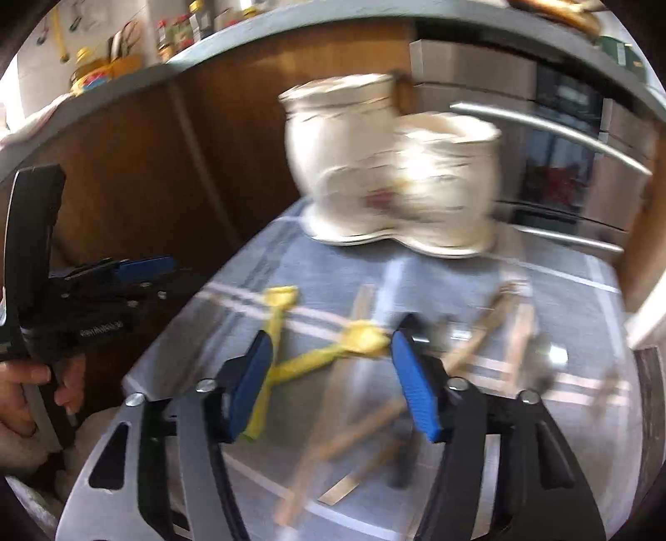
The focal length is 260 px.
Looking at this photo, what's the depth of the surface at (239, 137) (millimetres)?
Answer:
443
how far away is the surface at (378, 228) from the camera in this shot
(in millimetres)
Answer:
223
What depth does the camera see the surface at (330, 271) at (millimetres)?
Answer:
230
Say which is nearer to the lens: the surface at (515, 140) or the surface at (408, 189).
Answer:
surface at (408, 189)
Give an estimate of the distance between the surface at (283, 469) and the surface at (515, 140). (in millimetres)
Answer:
523
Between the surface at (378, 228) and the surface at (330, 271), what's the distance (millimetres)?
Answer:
57
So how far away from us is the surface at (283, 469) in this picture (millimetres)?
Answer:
121
